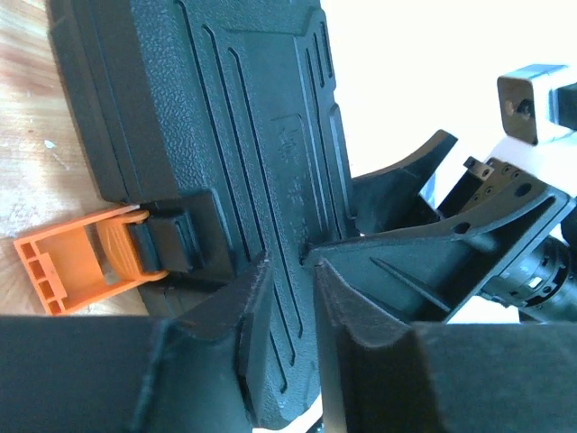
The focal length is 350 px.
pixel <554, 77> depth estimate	188 mm
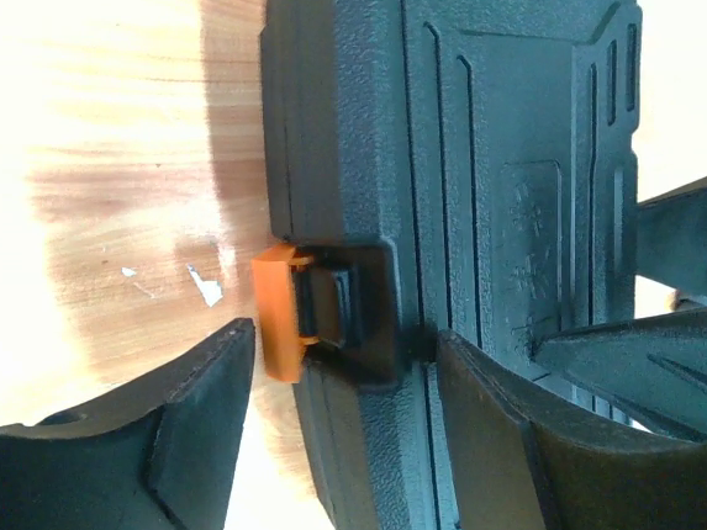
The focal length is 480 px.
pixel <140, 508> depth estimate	68 mm
